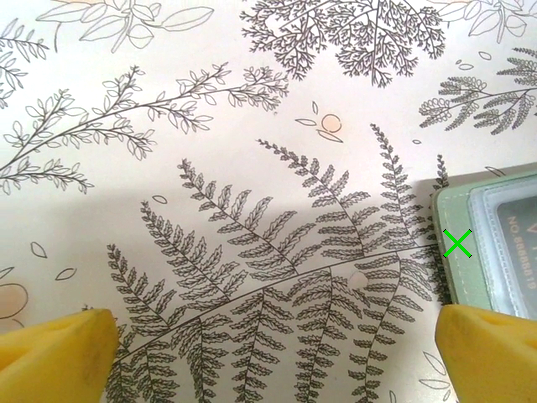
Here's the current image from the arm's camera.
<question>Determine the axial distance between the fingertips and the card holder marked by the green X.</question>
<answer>2.5 cm.</answer>
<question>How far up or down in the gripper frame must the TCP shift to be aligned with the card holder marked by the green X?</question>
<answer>1.0 cm up.</answer>
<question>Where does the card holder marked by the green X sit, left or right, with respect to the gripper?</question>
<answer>Right.</answer>
